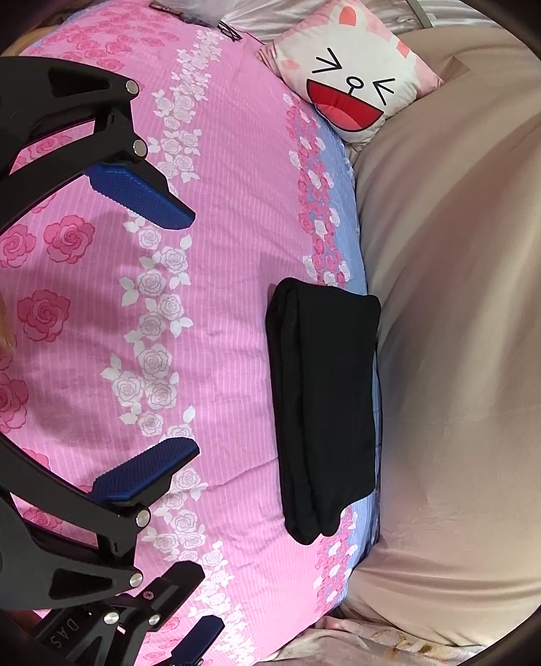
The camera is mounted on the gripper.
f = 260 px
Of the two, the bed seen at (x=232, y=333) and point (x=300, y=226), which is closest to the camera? The bed seen at (x=232, y=333)
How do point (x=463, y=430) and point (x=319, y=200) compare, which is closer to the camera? Point (x=463, y=430)
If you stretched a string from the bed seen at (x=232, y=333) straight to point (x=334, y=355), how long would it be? 11.6 cm
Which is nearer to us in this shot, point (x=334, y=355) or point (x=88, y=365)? Point (x=88, y=365)
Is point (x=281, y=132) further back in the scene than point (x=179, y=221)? Yes
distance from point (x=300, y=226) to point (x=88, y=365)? 30.3 cm
